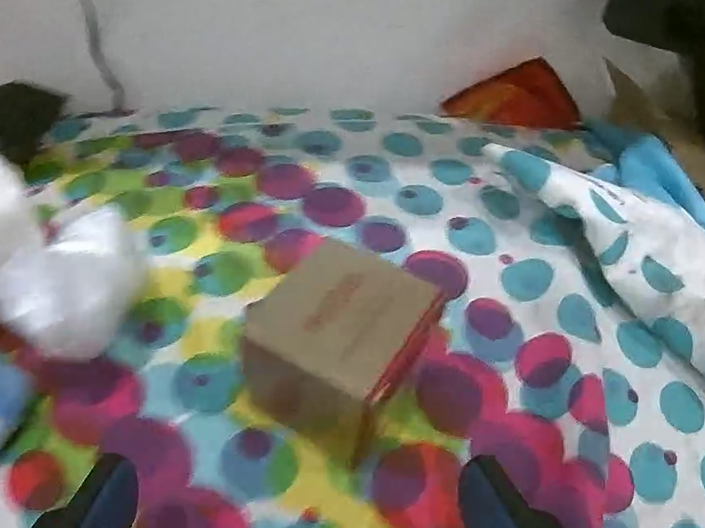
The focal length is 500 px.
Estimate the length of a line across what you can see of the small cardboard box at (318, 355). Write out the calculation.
Real span: about 5.8 cm
Edge pixels: (280, 423), (377, 254)
Span in pixels = sqrt((377 - 280)^2 + (423 - 254)^2) = 195 px
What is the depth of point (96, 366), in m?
0.174
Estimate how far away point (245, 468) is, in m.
0.152
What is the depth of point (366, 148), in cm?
26.0
